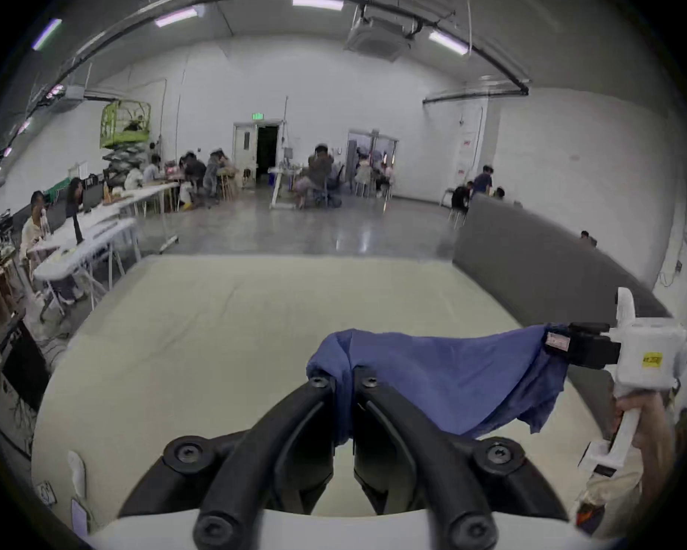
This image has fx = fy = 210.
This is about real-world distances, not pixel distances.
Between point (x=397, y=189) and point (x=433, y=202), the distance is 5 ft.
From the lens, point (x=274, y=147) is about 18 ft away.
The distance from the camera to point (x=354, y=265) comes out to 4 ft.
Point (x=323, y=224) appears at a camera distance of 11 ft.
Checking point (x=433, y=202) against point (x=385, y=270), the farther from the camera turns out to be point (x=433, y=202).
